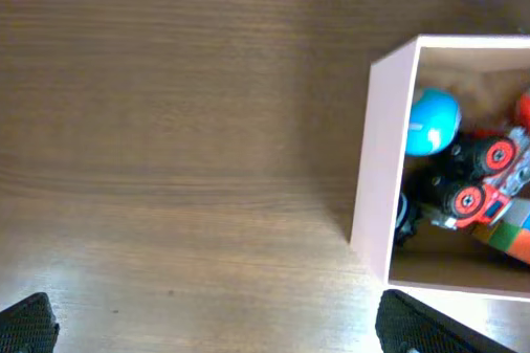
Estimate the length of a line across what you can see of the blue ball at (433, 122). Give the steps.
Actual size ≈ 5.5 cm
Edge pixels: (429, 154), (439, 90)
Size in the image = sqrt((439 - 429)^2 + (154 - 90)^2) = 65 px
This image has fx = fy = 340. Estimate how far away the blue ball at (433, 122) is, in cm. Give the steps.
Depth = focal length * actual size / size in the image = 340 * 5.5 / 65 = 28.8 cm
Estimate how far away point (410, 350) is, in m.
0.08
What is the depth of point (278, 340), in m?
0.39
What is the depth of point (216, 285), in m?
0.39
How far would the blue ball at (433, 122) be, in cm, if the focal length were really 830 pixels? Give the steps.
Depth = focal length * actual size / size in the image = 830 * 5.5 / 65 = 70.2 cm
